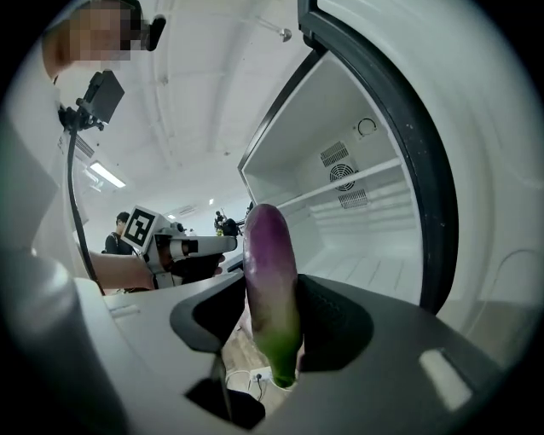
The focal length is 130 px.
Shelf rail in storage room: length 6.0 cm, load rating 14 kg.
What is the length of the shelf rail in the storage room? The shelf rail is 6.0 cm long.
what is distance of pixel x=301, y=245 to the camera
A rough figure will do. The camera sees pixel x=301, y=245 at a depth of 0.47 m.
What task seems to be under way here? It looks like a vegetable is being put into or taken out of a fridge.
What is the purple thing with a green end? It looks like an eggplant.
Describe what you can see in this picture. A gripper holds a purple and green eggplant in front of an open, empty white fridge, with another gripper device and people in a bright white room behind.
Distance to pixel x=263, y=195 exceeds distance to the eggplant at x=272, y=281 by how much? A rough figure will do. The depth of pixel x=263, y=195 exceeds that of the eggplant at x=272, y=281 by 0.34 m.
Calculate the distance from the eggplant at x=272, y=281 to pixel x=329, y=222. A rough figure will do. The distance of the eggplant at x=272, y=281 from pixel x=329, y=222 is about 0.43 m.
Tell me how far into the scene pixel x=276, y=313 sits, measured from the camera. A rough figure will do. In camera coordinates, pixel x=276, y=313 has a depth of 0.08 m.
